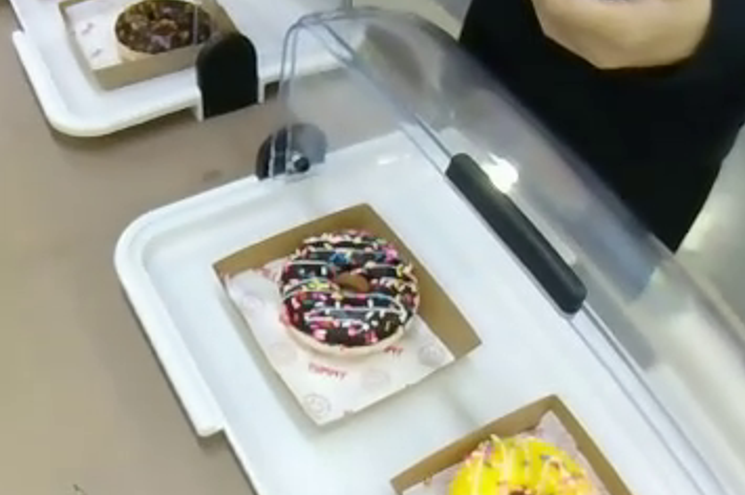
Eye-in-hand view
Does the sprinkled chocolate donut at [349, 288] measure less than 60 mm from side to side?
No.
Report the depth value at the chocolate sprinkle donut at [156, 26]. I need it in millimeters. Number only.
677
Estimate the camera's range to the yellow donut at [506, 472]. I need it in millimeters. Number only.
427
